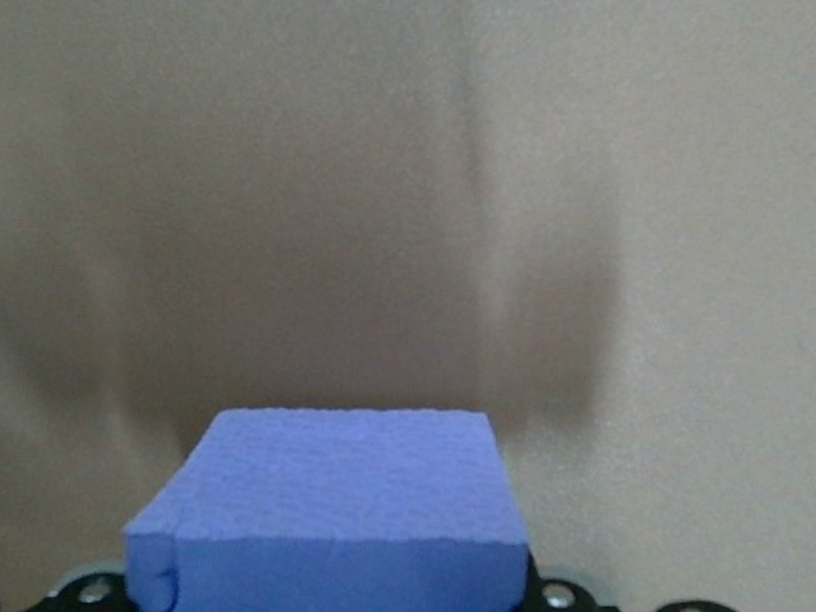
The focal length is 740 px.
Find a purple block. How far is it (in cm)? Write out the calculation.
Location: (330, 559)
Opposite edges: (128, 565), (525, 565)
Apparent span = 525 − 128 = 397 px
Real span ≈ 5.8 cm
Distance from the camera = focal length × real span / apparent span = 740 × 5.8 / 397 = 10.8 cm
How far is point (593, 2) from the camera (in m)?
0.149
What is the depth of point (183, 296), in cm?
16.5
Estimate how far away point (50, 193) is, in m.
0.162
